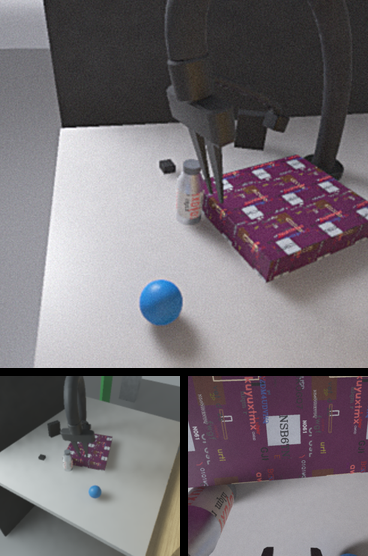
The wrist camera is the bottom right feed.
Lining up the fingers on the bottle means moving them 67 mm left and 13 mm up.
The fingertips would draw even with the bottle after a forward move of 13 mm.
